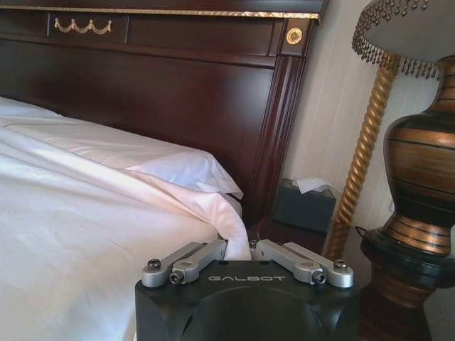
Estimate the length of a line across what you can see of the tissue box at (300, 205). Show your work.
Physical size: about 11.6 cm
Edge pixels: (277, 199), (332, 213)
Size in the image = sqrt((332 - 277)^2 + (213 - 199)^2) = 57 px
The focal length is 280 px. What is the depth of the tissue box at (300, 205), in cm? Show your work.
Depth = focal length * physical size / size in the image = 280 * 11.6 / 57 = 57.0 cm
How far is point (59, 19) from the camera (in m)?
1.205
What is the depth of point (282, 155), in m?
0.849
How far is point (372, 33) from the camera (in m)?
0.532
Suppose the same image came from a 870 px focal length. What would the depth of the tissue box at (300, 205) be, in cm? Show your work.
Depth = focal length * physical size / size in the image = 870 * 11.6 / 57 = 177.1 cm
